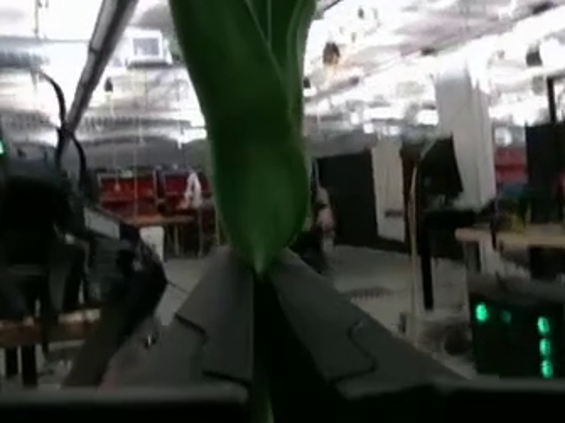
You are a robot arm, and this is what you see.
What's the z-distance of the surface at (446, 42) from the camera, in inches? 192.7 in
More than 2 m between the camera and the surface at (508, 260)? yes
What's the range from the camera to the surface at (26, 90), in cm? 485.6 cm
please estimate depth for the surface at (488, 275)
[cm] 380.4 cm
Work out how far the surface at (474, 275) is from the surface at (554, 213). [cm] 61.5 cm
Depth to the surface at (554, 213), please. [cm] 372.9 cm
